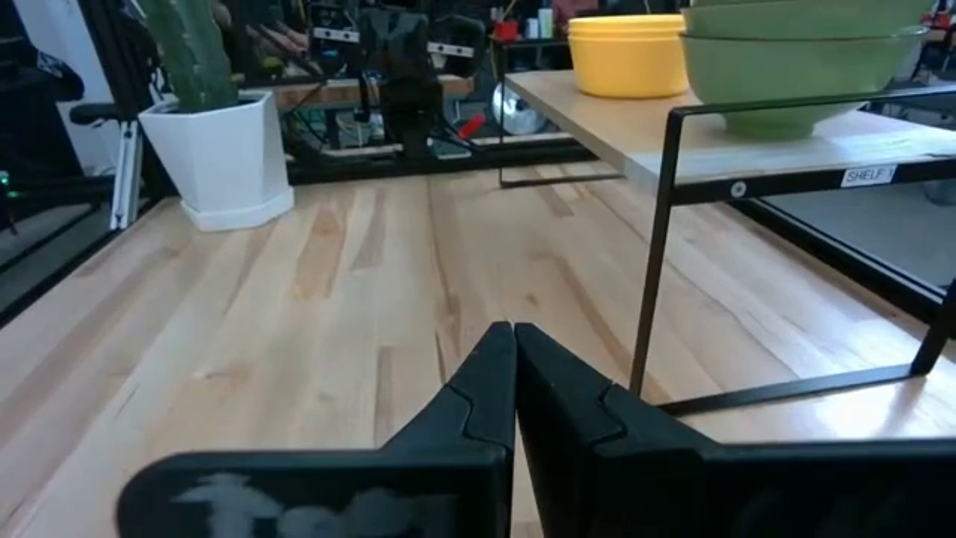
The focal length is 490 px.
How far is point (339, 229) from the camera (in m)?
0.557
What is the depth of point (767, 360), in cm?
33.6
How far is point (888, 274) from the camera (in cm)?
39.7
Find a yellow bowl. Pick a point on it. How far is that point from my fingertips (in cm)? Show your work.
Where the fingertips would meet: pixel (523, 353), depth ~ 10.9 cm
Yellow bowl: pixel (625, 67), depth ~ 39.7 cm
Ahead = object depth - fingertip depth = 39.7 - 10.9 = 28.8 cm
Right of the fingertips ~ 11.2 cm
Down from the fingertips ~ -18.5 cm
Straight-line distance = sqrt(ahead**2 + right**2 + down**2) = sqrt(28.8**2 + 11.2**2 + (-18.5)**2) = 36.0 cm
